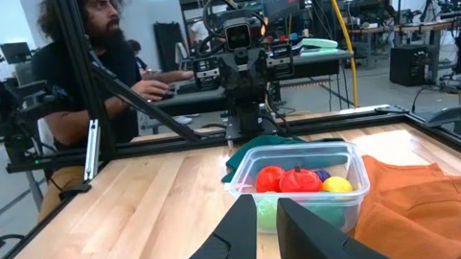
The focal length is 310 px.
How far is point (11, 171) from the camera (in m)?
0.807
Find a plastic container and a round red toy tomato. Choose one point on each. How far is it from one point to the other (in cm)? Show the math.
Plastic container: at (334, 157), depth ≈ 50.3 cm
Round red toy tomato: at (270, 174), depth ≈ 43.5 cm
Difference in the image plane ≈ 11.4 cm
Depth difference = 50.3 - 43.5 = 6.8 cm
Total distance = √(difference in the image plane² + depth difference²) = √(11.4² + 6.8²) = 13.3 cm
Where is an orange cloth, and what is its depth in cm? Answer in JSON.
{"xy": [448, 224], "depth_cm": 31.6}
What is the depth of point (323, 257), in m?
0.069
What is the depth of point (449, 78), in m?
3.883
